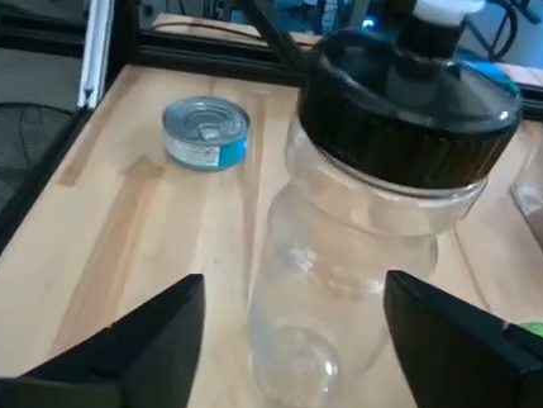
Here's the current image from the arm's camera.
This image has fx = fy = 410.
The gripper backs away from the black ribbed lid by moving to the left.
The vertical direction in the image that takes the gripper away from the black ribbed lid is down.
